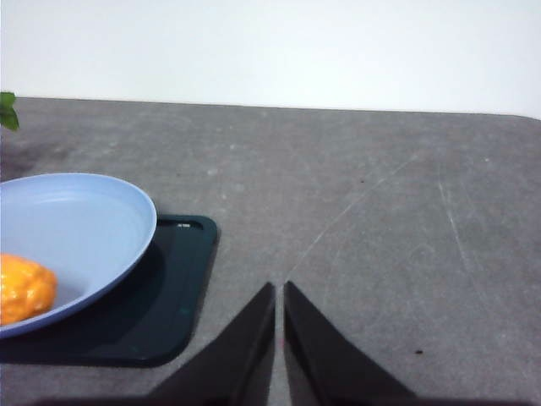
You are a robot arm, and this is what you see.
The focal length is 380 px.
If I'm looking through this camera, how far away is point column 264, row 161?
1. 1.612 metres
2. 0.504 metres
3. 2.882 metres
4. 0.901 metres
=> 2
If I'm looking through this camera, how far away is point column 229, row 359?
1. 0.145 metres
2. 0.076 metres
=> 2
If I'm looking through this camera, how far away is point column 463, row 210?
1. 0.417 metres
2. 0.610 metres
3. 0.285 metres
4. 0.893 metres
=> 1
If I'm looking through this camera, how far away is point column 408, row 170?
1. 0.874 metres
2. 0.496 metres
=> 2
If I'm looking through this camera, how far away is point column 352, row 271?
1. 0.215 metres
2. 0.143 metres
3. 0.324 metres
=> 3
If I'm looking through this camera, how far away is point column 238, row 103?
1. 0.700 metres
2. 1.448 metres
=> 1
